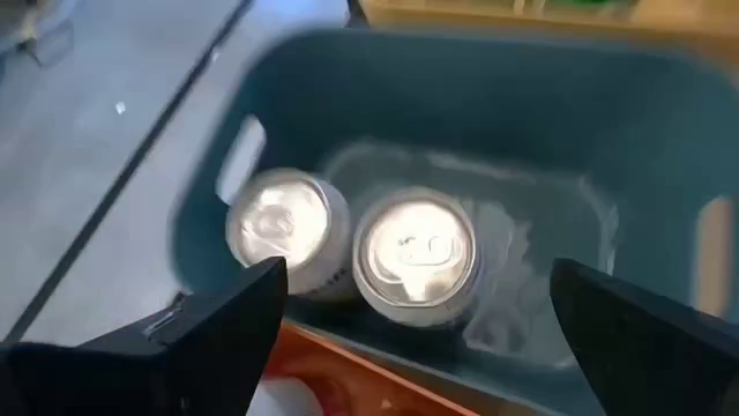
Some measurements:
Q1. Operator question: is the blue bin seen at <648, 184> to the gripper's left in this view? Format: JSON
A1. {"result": false}

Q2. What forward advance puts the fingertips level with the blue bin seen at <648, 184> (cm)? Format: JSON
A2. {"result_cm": 13.0}

